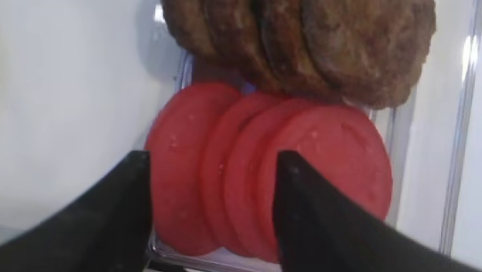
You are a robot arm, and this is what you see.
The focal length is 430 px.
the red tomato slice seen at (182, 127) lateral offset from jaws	1.3 centimetres to the left.
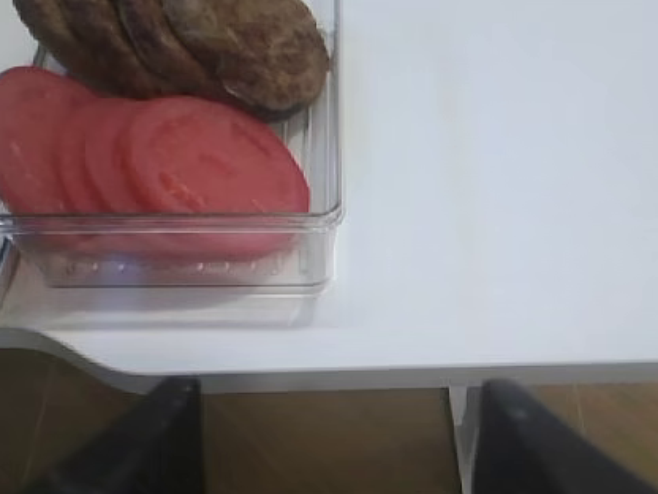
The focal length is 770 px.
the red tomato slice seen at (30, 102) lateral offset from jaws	12.4 centimetres to the left.
